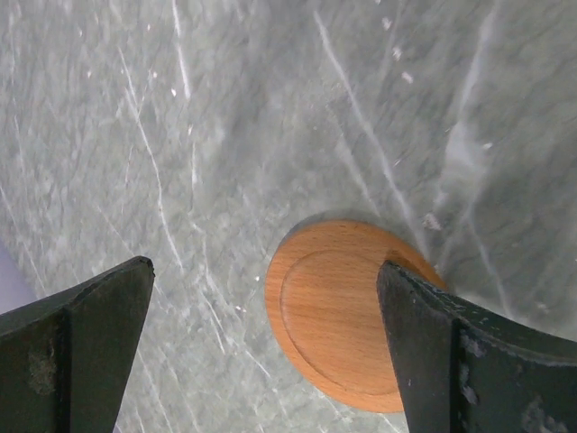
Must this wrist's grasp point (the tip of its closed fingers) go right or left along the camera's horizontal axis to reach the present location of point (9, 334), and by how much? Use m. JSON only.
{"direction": "left", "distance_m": 0.044}

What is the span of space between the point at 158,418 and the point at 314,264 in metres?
0.23

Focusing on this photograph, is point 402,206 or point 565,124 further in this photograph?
point 402,206

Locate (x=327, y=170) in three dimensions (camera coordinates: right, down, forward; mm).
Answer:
(16, -19, 163)

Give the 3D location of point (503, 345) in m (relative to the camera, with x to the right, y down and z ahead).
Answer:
(0.039, 0.023, 0.071)

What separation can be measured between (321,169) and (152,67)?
10.9cm

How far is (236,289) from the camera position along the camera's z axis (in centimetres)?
21.5

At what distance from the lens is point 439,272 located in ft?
0.49

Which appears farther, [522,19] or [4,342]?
[522,19]

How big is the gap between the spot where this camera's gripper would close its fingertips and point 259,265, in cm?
5.1

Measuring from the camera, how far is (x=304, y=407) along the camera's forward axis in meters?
0.21

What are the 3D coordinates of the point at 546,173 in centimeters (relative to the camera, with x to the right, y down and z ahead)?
(8.0, -1.3, 12.2)

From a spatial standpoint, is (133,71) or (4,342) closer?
(4,342)

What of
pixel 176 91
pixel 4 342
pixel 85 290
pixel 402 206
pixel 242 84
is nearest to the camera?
pixel 4 342

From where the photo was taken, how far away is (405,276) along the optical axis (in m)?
0.12

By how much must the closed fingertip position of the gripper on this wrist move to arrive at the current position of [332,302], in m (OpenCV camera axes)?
(0.029, 0.020, 0.025)

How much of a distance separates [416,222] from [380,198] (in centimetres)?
1.7

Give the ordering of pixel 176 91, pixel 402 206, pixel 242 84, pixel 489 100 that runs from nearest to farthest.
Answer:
pixel 489 100 → pixel 402 206 → pixel 242 84 → pixel 176 91

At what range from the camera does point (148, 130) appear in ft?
0.71

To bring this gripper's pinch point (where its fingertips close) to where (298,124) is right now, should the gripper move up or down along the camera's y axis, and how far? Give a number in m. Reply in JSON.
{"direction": "up", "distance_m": 0.057}

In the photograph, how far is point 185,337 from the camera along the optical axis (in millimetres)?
256

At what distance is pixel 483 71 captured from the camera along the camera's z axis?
0.403 ft

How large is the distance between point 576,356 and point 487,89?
9.0cm

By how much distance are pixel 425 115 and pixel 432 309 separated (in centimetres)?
7.1

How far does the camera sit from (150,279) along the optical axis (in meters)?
0.15

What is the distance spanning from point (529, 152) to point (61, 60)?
10.42 inches

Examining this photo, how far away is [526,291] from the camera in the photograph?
134 mm
